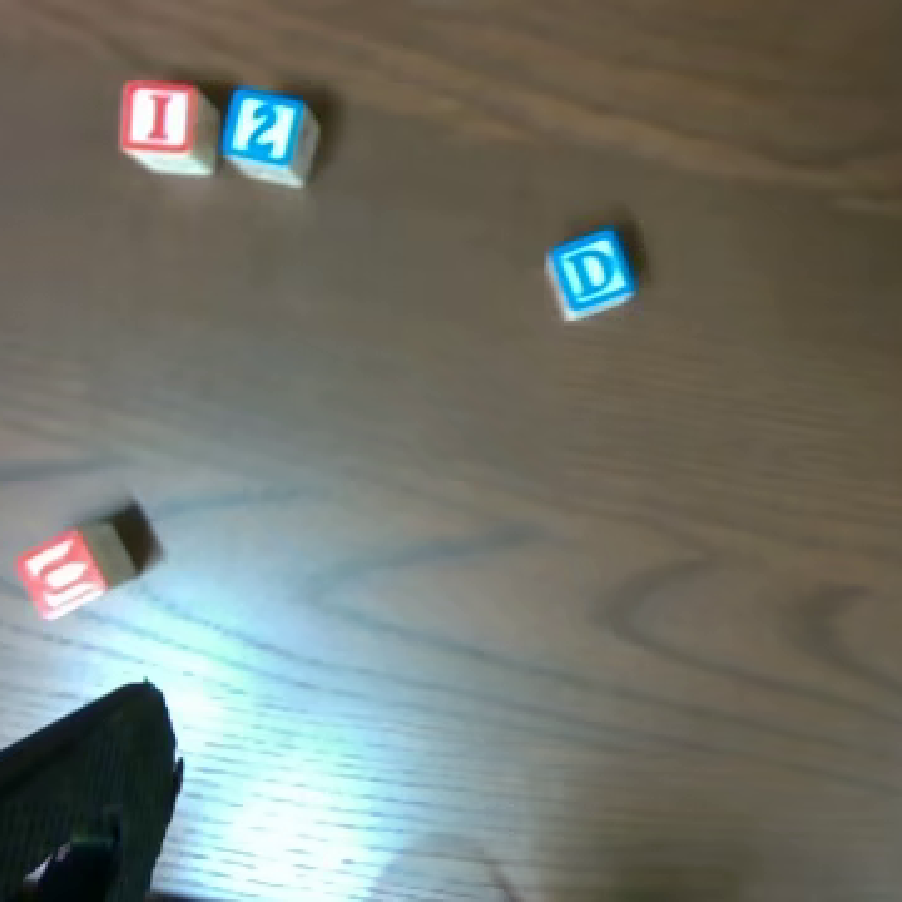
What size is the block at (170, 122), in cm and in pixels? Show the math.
Actual span ~ 3.7 cm
Edges: (170, 83), (170, 174)
Span in pixels = 174 - 83 = 91 px
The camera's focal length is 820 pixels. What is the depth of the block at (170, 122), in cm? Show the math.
Distance = focal length * actual span / span in pixels = 820 * 3.7 / 91 = 33.3 cm
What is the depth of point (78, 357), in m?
0.372
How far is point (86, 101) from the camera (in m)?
0.371
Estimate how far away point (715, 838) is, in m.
0.389
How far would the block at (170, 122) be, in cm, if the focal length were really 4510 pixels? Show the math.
Distance = focal length * actual span / span in pixels = 4510 * 3.7 / 91 = 183.4 cm
